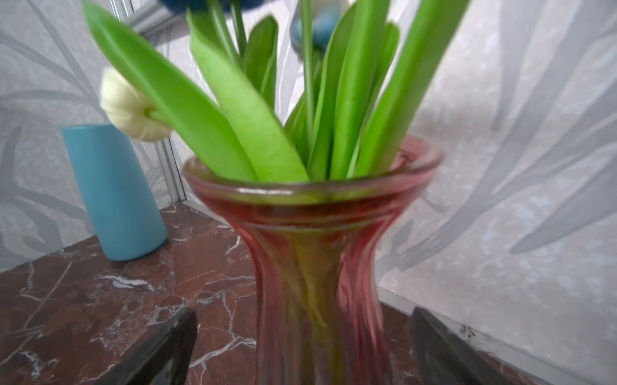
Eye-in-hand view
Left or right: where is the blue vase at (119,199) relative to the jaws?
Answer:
left
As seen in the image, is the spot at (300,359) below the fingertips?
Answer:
yes
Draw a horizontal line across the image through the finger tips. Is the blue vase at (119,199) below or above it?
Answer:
above
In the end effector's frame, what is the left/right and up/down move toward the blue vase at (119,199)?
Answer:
11.7 in to the left and 3.0 in down
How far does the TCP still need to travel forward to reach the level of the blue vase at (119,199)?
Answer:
about 9.6 in
